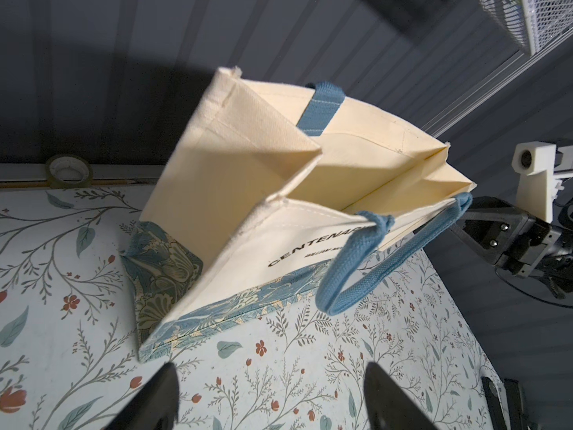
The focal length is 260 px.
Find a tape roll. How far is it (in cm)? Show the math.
Pixel: (69, 171)
Edge pixels: (68, 155), (69, 188)
Size in pixels = √((69 - 68)² + (188 - 155)²) = 33 px
Physical size ≈ 4.0 cm
Depth = focal length · physical size / size in pixels = 260 · 4.0 / 33 = 31.5 cm
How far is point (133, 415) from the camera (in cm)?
6.9
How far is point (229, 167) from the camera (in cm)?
15.3
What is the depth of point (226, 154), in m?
0.148
